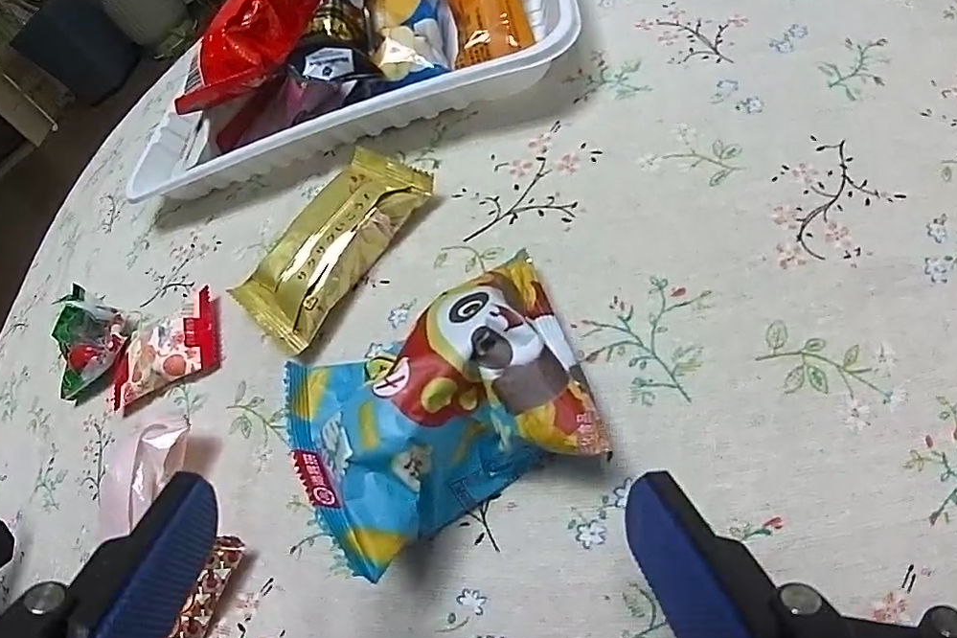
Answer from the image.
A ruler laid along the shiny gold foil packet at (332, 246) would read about 8.5 cm.
